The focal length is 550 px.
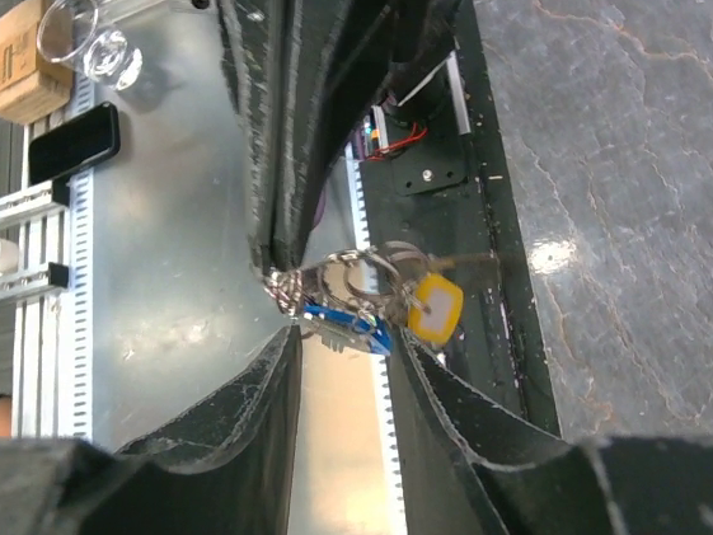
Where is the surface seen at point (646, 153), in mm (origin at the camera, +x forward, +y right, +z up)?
(472, 250, 99)

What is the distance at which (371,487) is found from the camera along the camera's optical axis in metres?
0.490

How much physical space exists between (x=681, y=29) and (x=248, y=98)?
0.512m

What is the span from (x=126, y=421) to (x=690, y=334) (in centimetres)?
55.4

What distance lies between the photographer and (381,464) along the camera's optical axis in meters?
0.491

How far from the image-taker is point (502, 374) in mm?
472

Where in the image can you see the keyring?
[365, 267]

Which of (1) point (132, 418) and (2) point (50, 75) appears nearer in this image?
(1) point (132, 418)

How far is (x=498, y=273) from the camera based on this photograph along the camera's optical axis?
0.499 metres

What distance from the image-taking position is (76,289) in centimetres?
66.0

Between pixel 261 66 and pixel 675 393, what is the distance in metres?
0.435

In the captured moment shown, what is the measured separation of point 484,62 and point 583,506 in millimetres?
567

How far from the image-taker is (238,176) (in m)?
0.613

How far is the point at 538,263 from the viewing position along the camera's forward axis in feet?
1.586

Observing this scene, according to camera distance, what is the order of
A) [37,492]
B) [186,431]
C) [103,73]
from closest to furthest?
[37,492] < [186,431] < [103,73]

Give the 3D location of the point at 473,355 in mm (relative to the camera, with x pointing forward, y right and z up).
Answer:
(483, 103, -77)

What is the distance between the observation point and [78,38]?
700mm

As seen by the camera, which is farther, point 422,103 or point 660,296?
point 422,103
